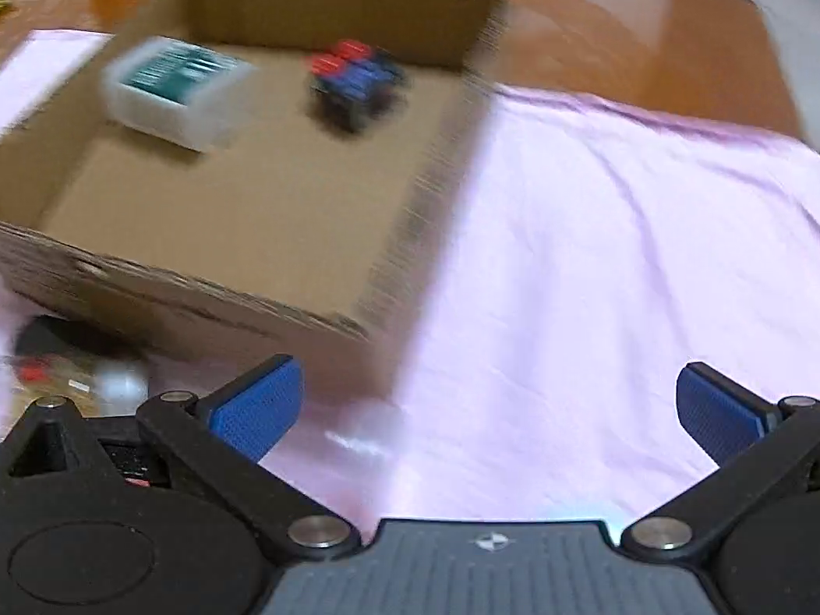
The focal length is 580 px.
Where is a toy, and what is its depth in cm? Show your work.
Position in the image: (357, 79)
Edge pixels: (320, 109), (386, 53)
Size in the image = √((386 − 320)² + (109 − 53)²) = 87 px
True size ≈ 5.3 cm
Distance from the camera = focal length × true size ÷ size in the image = 580 × 5.3 ÷ 87 = 35.3 cm
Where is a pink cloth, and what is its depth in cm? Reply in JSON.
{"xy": [621, 245], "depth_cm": 31.1}
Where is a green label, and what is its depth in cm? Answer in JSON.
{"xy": [180, 68], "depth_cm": 29.8}
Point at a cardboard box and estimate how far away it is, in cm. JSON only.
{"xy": [301, 238], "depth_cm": 28.4}
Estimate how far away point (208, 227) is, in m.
0.282
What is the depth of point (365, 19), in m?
0.367
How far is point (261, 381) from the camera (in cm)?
11.0
